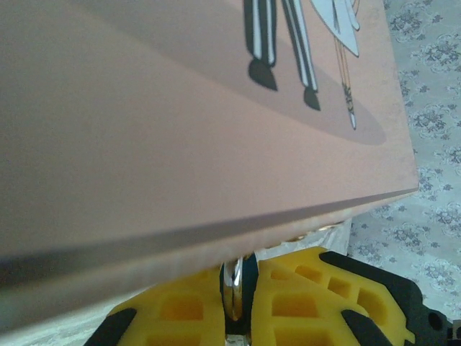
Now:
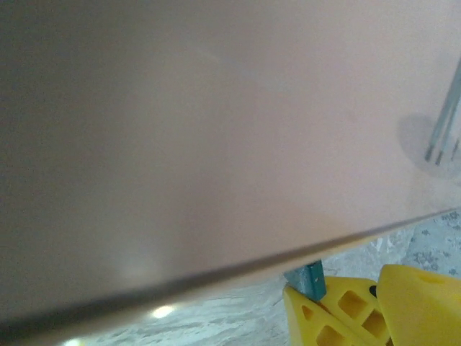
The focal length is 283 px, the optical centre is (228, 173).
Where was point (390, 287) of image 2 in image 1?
on the gripper
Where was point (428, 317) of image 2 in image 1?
on the gripper
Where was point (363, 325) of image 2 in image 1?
moved
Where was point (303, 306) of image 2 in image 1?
moved
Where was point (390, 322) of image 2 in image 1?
on the gripper
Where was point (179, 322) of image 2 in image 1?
out of view
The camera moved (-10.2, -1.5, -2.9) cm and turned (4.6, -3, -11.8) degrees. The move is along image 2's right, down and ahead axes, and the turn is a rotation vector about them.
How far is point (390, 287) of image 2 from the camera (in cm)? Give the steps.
Match in image 1: it moves with the camera, so can't triangulate
Depth by eye ≈ 8.5 cm
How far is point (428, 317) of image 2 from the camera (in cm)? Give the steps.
Match in image 1: it moves with the camera, so can't triangulate
Depth by eye ≈ 6.9 cm
